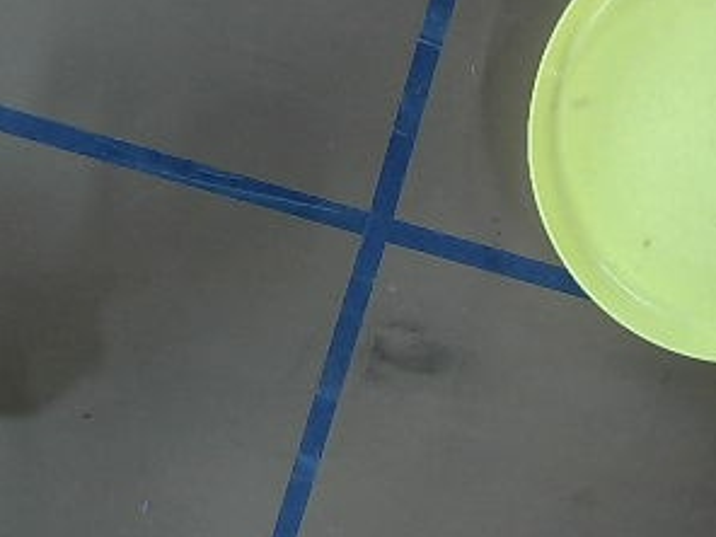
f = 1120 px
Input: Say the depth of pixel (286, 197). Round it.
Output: 18 inches.
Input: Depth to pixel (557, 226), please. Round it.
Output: 17 inches.
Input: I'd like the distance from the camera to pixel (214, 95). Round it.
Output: 18 inches.
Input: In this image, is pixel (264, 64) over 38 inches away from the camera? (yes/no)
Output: No.
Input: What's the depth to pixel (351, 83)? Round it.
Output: 18 inches.
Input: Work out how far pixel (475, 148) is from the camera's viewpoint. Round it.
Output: 18 inches.
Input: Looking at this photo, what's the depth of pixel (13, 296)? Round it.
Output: 18 inches.
